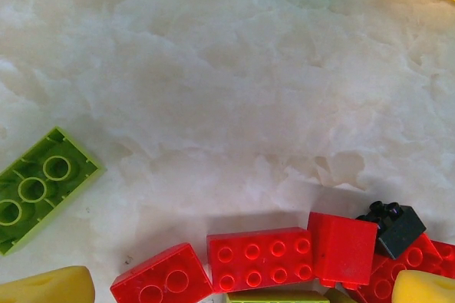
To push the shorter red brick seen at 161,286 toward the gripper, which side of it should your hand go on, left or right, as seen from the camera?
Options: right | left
left
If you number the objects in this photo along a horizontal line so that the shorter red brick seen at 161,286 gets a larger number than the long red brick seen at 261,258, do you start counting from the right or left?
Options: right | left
right
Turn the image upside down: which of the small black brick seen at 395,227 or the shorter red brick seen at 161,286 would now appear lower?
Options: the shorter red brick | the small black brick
the small black brick
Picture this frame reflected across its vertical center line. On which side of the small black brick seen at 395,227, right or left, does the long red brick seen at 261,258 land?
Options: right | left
right
